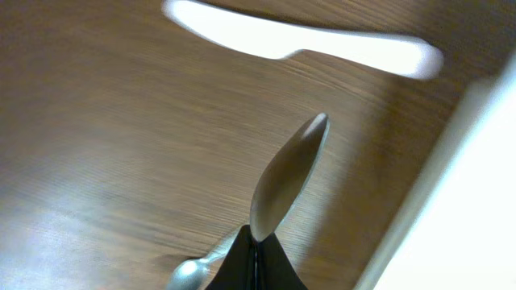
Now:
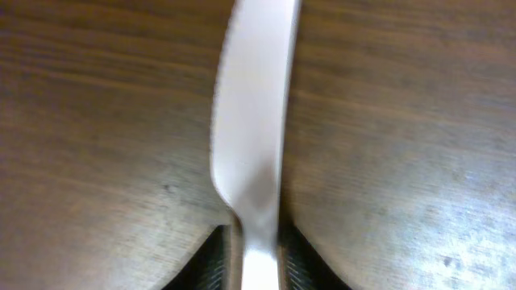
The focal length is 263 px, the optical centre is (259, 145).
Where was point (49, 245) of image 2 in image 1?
[58, 133]
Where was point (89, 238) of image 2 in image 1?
[98, 127]
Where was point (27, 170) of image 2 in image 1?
[66, 71]
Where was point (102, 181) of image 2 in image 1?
[125, 84]
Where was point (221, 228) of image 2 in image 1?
on the gripper
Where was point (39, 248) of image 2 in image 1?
[46, 137]
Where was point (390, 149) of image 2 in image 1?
[283, 77]
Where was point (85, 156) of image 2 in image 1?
[119, 66]
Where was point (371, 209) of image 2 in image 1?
[274, 107]
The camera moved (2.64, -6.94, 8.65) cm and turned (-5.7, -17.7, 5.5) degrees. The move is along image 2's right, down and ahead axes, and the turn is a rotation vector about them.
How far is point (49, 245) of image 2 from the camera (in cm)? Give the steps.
Match in image 1: (58, 133)
Lens distortion: small
Corrected for the turn = (58, 133) rotated by (5.7, 17.7, -5.5) degrees = (163, 123)
Disparity in y = 123 - 245 = -122 px
Pixels from centre = 123 - 145 = -22 px
Depth = (focal length * move down - pixels from centre * move ahead) / disparity = (263 * (-6.94) - (-22) * 8.65) / (-122) = (-1825.22 - (-190.3)) / (-122) = -1634.92 / (-122) = 13.4 cm
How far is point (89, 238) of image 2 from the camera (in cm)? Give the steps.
Match in image 1: (98, 127)
Lens distortion: small
Corrected for the turn = (98, 127) rotated by (5.7, 17.7, -5.5) degrees = (192, 114)
Disparity in y = 114 - 238 = -124 px
Pixels from centre = 114 - 145 = -31 px
Depth = (focal length * move down - pixels from centre * move ahead) / disparity = (263 * (-6.94) - (-31) * 8.65) / (-124) = (-1825.22 - (-268.15)) / (-124) = -1557.07 / (-124) = 12.6 cm
